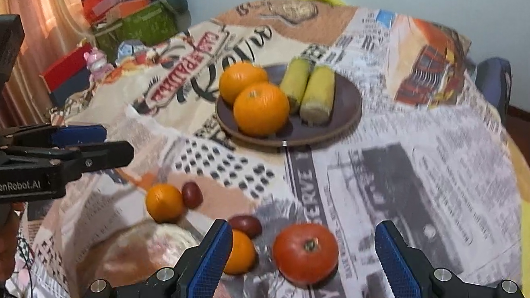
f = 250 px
Query: If I flick the newspaper-print cloth seen at 430,159 sideways toward whichever left-or-right border of the image is farthest, does it go left or right?
Result: left
Query: If you guide a person facing the camera toward the newspaper-print cloth seen at 430,159 by clock directions, with 12 straight ahead, is it closer to 3 o'clock or 9 o'clock?
Result: 9 o'clock
